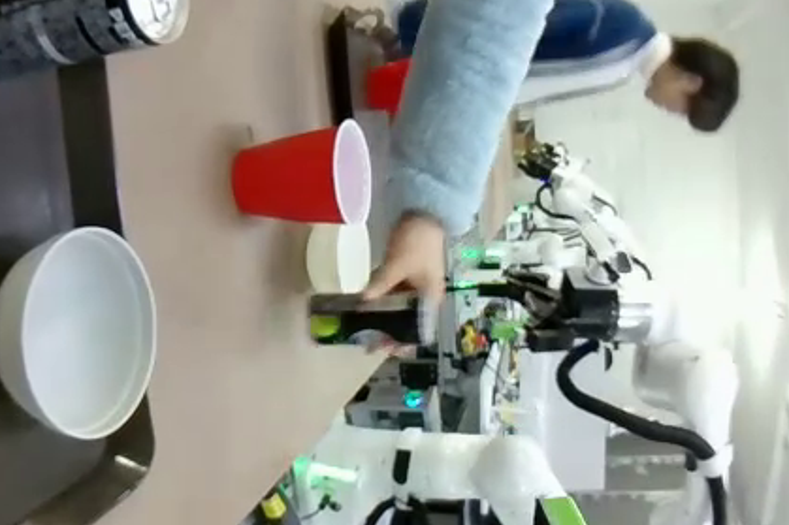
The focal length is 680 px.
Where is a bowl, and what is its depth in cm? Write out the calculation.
Position in the image: (72, 315)
Opposite edges: (73, 230), (73, 437)
Span in pixels = 437 − 230 = 207 px
Real span ≈ 11.1 cm
Depth = focal length × real span ÷ span in pixels = 680 × 11.1 ÷ 207 = 36.5 cm
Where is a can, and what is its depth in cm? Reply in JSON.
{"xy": [76, 12], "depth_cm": 30.1}
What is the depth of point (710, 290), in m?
4.614
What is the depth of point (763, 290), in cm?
389.8
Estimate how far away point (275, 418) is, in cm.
68.2
